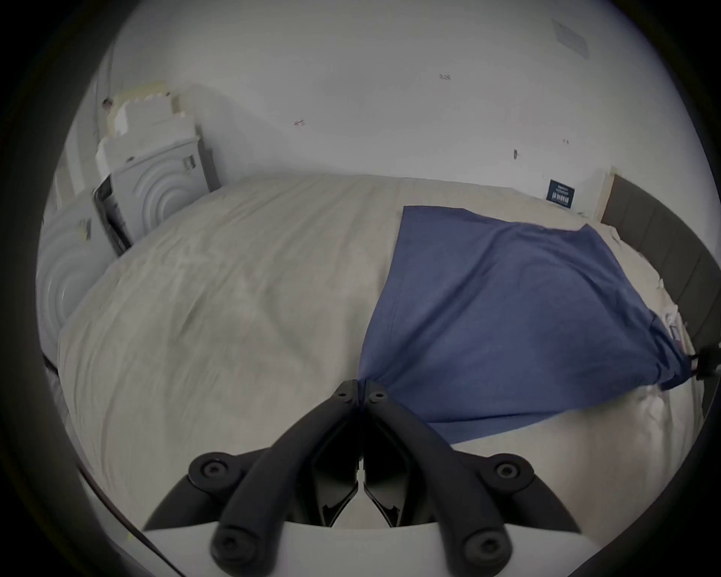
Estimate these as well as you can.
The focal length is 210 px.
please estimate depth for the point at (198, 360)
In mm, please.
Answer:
Depth: 195 mm.
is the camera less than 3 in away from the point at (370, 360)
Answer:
no
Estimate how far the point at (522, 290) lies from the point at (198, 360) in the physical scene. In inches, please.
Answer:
Just about 16.9 in.
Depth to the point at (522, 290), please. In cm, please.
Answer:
The point at (522, 290) sits about 24.4 cm away.
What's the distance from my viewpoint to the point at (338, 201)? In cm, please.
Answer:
The point at (338, 201) sits about 52.6 cm away.
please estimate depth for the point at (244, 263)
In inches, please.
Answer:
I'd estimate 12.9 in.
